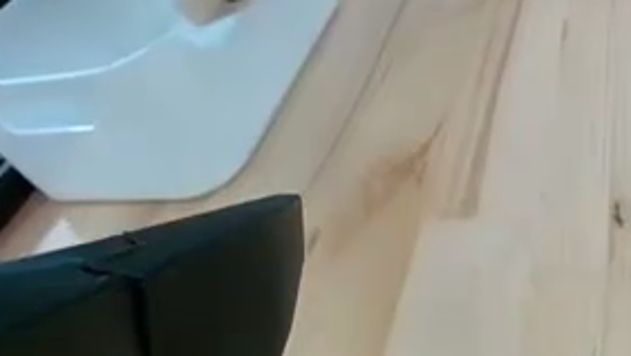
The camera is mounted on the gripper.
(1) For this image, determine the depth of point column 19, row 61. (in metres)
Solution: 0.373 metres
(2) Point column 392, row 25 or point column 265, row 182, which one's closer?
Solution: point column 265, row 182
(3) Camera-to-point column 388, row 1 range? (in metres)
Solution: 0.415 metres
(4) When you look at this picture and think about how far things are from the camera, which would you say is nearer, point column 526, row 251 or point column 280, row 70?
Solution: point column 526, row 251
